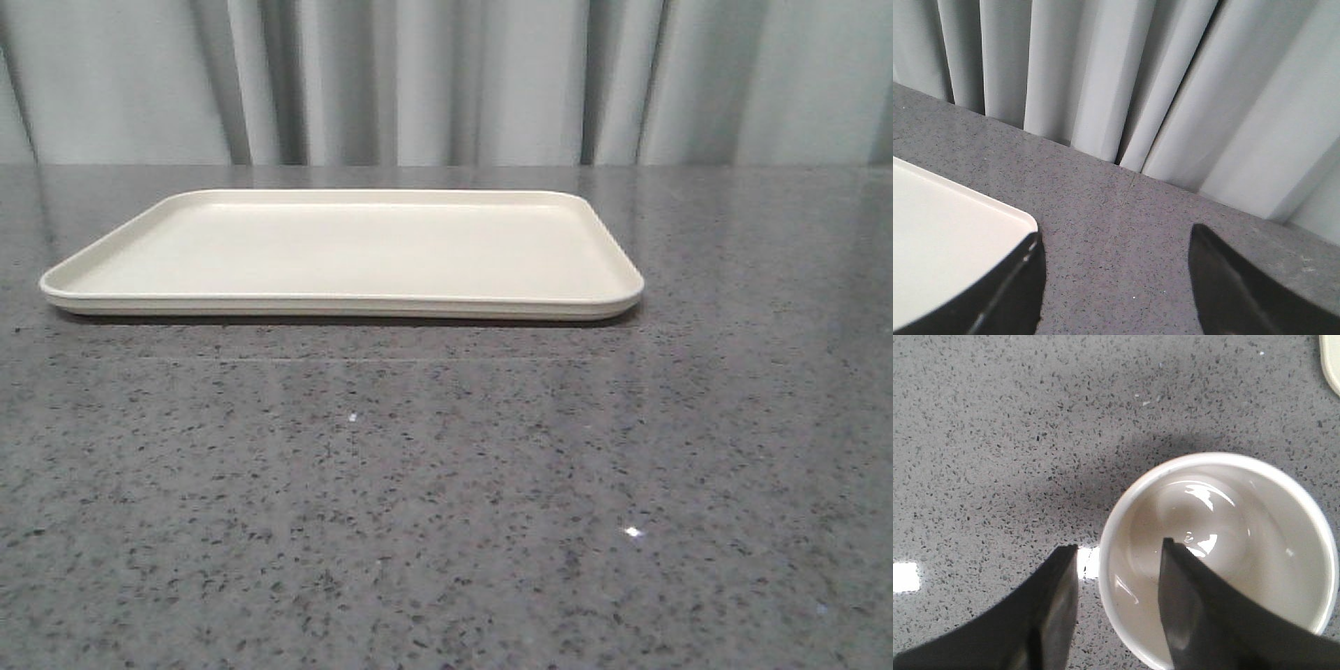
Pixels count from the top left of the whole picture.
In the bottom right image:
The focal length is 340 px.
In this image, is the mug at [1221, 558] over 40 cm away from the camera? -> no
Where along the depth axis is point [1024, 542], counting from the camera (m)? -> 0.23 m
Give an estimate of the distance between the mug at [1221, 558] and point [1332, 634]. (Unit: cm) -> 8 cm
